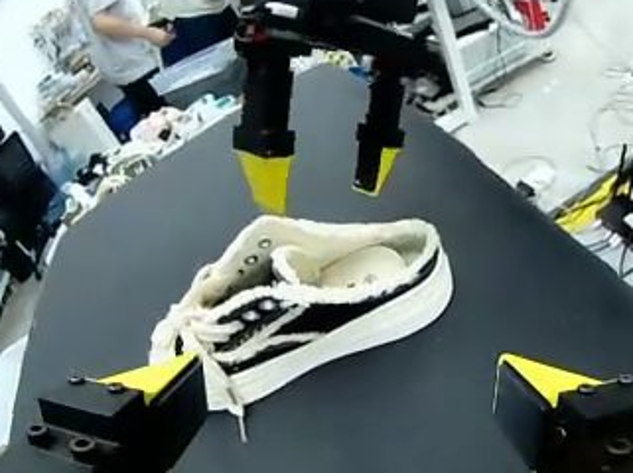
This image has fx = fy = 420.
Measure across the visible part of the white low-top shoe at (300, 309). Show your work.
Actual size ≈ 11.9 cm
Edges: (249, 224), (332, 361)
Size in pixels = √((332 − 249)² + (361 − 224)²) = 160 px
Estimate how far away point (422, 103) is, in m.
1.860
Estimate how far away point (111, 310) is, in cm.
46.8
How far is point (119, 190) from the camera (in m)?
0.749
